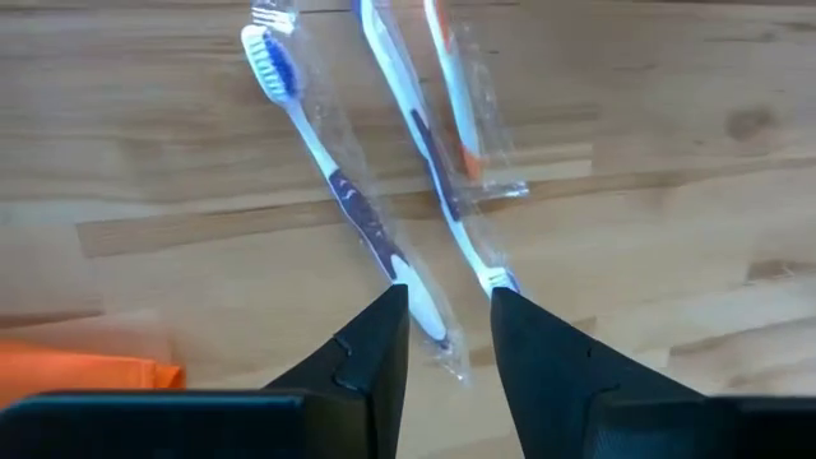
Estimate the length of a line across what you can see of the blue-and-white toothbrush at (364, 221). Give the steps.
True span: about 18.3 cm
Edges: (249, 26), (435, 341)
Span in the image = sqrt((435 - 249)^2 + (341 - 26)^2) = 366 px
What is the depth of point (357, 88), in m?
0.181
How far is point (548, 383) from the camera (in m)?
0.067
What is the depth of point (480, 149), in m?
0.207
